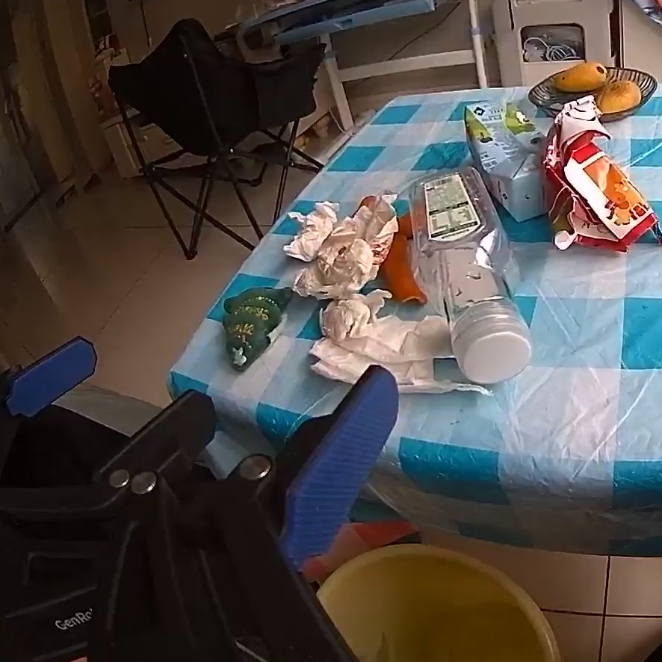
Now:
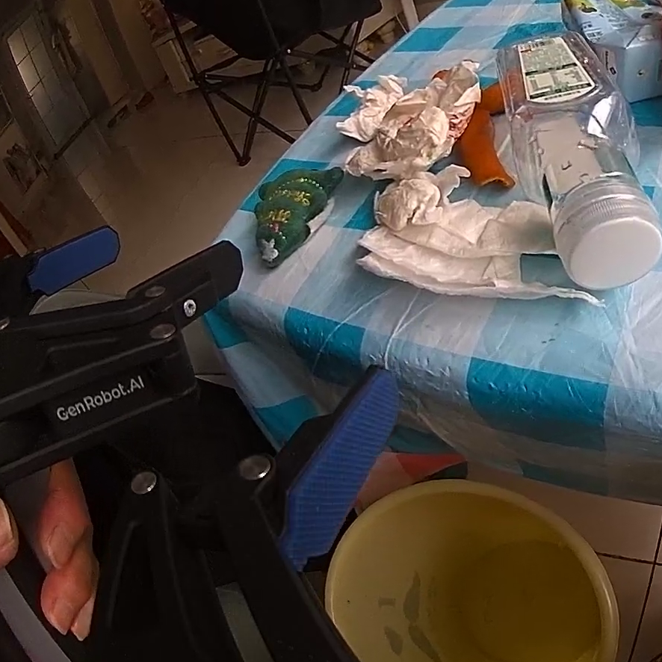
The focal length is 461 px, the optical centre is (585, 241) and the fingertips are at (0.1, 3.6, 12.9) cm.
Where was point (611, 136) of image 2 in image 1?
[494, 263]
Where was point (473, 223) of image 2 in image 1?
[396, 335]
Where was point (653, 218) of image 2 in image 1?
[522, 330]
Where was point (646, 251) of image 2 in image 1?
[517, 355]
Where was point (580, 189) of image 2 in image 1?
[467, 311]
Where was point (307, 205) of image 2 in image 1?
[266, 319]
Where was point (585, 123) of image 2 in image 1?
[472, 256]
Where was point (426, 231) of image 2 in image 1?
[361, 343]
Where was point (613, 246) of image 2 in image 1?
[492, 353]
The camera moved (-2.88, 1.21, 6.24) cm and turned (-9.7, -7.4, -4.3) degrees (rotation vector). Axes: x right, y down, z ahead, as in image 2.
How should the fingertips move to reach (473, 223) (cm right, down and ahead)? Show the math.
In image 1: (396, 335)
Lens distortion: too large to triangulate
Depth ≈ 20.8 cm
Right of the camera ≈ -5.2 cm
Down from the camera ≈ -0.9 cm
Offset = (right, down, depth) − fingertips = (-5.2, -0.9, 20.8) − (0.1, 3.6, 12.9) = (-5.3, -4.5, 7.9) cm
Is that point where the fingertips would close? no
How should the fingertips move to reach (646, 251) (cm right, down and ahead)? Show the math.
In image 1: (517, 355)
Lens distortion: small
Corrected for the turn = (517, 355) rotated by (9.7, 7.4, 4.3) degrees = (573, 271)
Shift in x = 573 − 646 = -73 px
Pixels from centre = 573 − 585 = -12 px
Depth = (focal length × move right − pixels from centre × move ahead) ÷ shift = (461 × (-2.88) − (-12) × 6.24) ÷ (-73) = (-1327.68 − (-74.88)) ÷ (-73) = -1252.8 ÷ (-73) = 17.2 cm
Right of the camera = (x − centre x) × depth ÷ focal length = (646 − 585) × 17.2 ÷ 461 = 2.3 cm
Down from the camera = (y − centre y) × depth ÷ focal length = (251 − 241) × 17.2 ÷ 461 = 0.4 cm
Offset = (right, down, depth) − fingertips = (2.3, 0.4, 17.2) − (0.1, 3.6, 12.9) = (2.2, -3.2, 4.3) cm
Is that point where the fingertips would close? no
